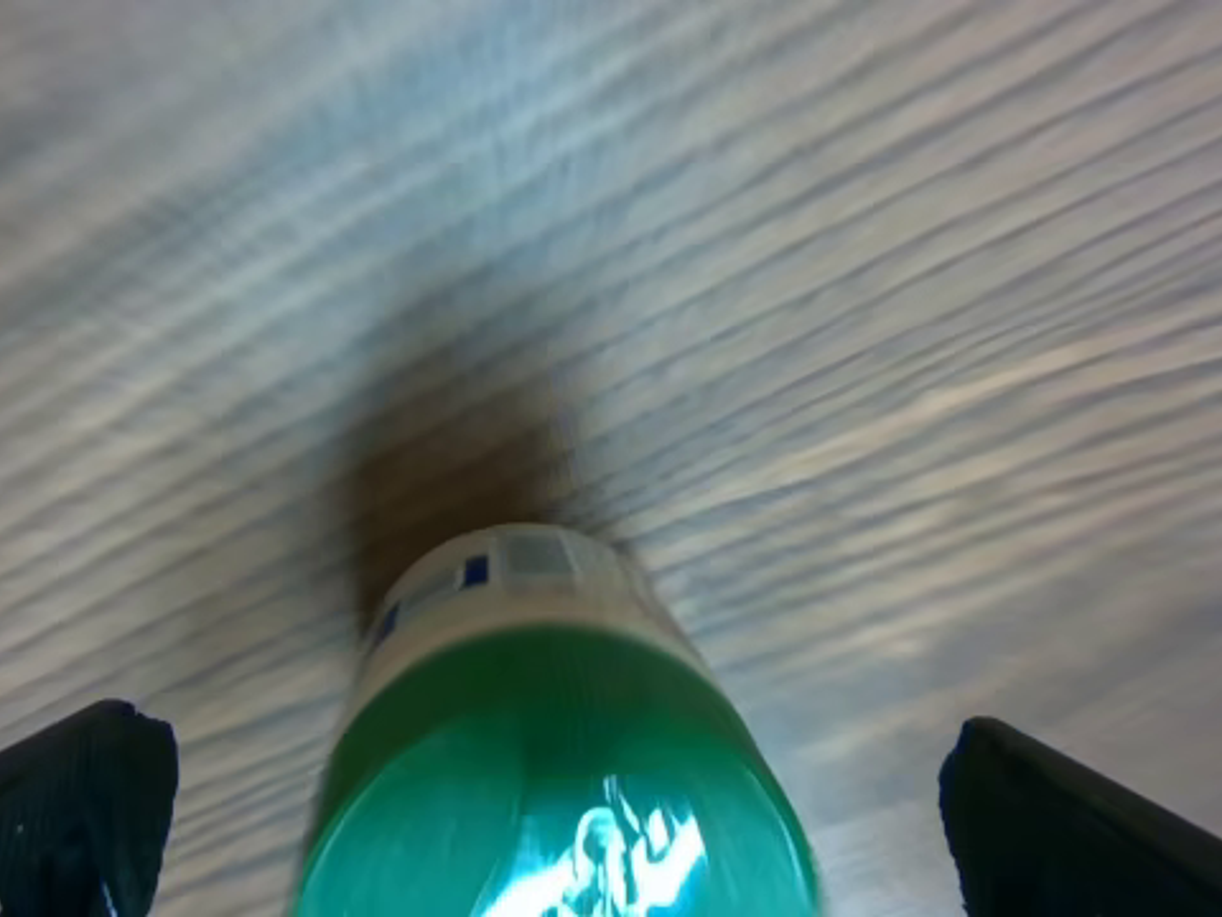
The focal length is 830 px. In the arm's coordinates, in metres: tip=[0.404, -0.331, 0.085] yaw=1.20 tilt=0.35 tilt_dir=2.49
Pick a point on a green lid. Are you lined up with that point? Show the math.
Green lid: at (551, 780)
Spot straight below the gripper: (543, 753)
Gap right in the image: about 0.001 m
Gap up in the image: about -0.002 m
Image right, in the arm's axes = (cos(yaw), sin(yaw)) = (cos(1.20), sin(1.20)) = (0.362, 0.932)
Image up, in the arm's axes = (-sin(yaw), cos(yaw)) = (-0.932, 0.362)
Move = gap right * image right + gap up * image up = 0.001 * (0.362, 0.932) + (-0.002) * (-0.932, 0.362) = (0.002, 0.000) m
Goal = tip + move = (0.404, -0.331) + (0.002, 0.000) = (0.406, -0.331) m
Distance to move = sqrt(0.002^2 + 0.000^2) = 0.002 m
Lined up (within 0.02 m)? 0.002 < 0.02, so yes
